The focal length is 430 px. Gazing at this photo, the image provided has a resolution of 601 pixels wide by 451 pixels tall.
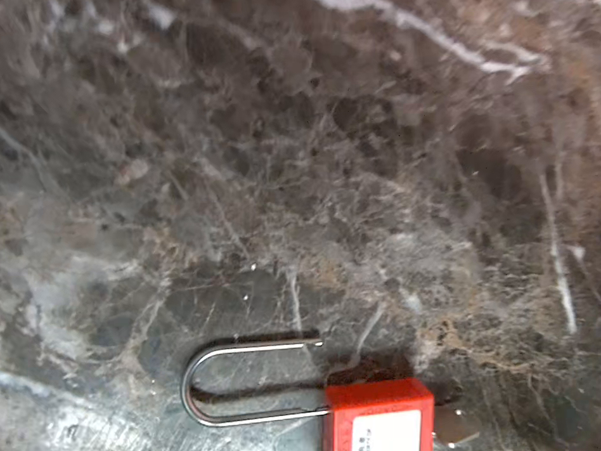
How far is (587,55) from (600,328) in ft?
0.456

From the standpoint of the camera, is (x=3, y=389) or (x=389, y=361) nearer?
(x=3, y=389)

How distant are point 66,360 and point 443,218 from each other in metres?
0.163

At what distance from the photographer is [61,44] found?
0.165 metres

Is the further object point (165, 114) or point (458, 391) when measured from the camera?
point (458, 391)

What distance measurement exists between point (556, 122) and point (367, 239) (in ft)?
0.380

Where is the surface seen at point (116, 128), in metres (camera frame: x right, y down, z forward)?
(-0.066, -0.033, 0.169)

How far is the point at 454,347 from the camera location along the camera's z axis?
0.201 meters

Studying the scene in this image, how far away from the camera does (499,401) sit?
0.683 feet

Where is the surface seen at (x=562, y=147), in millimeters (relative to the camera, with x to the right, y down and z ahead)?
(136, -38, 205)

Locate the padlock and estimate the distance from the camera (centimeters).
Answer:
(380,436), 17.5 centimeters

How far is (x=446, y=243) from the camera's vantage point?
19.7 cm

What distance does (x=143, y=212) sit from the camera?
6.79 inches

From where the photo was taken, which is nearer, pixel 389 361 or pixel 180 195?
pixel 180 195

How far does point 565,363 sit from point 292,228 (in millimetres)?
166

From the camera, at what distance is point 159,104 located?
0.562 ft

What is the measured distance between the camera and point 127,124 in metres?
0.170

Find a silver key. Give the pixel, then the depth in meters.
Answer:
(456, 427), 0.204 meters

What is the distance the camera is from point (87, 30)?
166 millimetres
